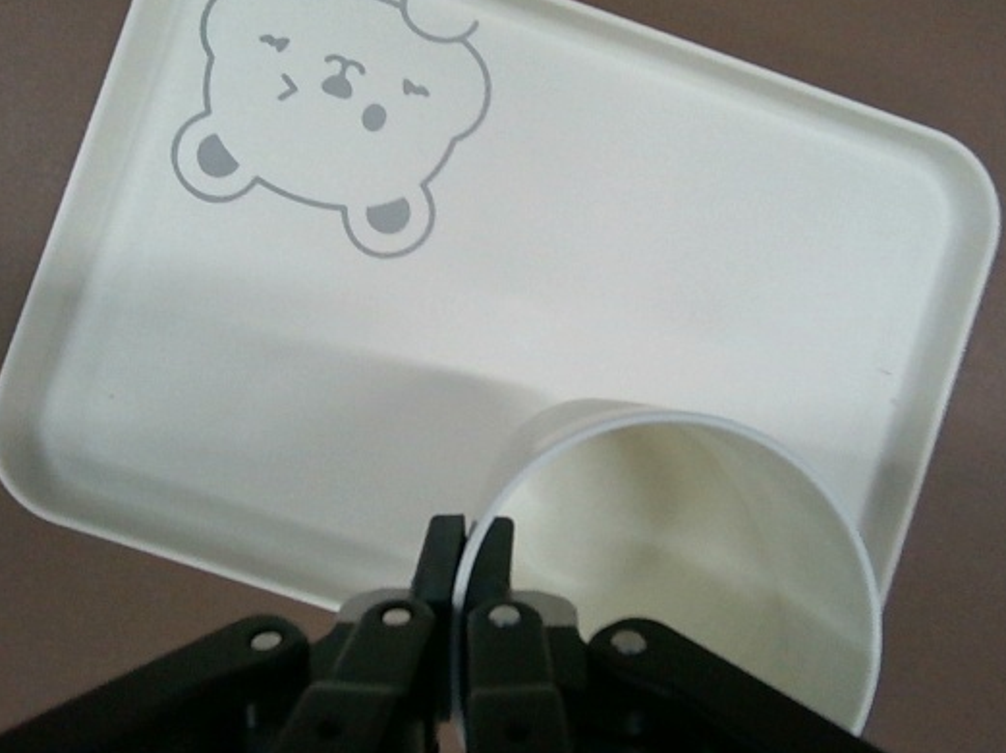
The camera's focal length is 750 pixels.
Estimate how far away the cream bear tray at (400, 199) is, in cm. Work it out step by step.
Actual size ≈ 30.7 cm
Opposite edges: (72, 176), (923, 476)
Apparent size = √((923 − 72)² + (476 − 176)²) = 902 px
Depth = focal length × actual size / apparent size = 750 × 30.7 / 902 = 25.5 cm
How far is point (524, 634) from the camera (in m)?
0.114
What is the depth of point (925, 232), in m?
0.269
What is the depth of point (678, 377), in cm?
26.4
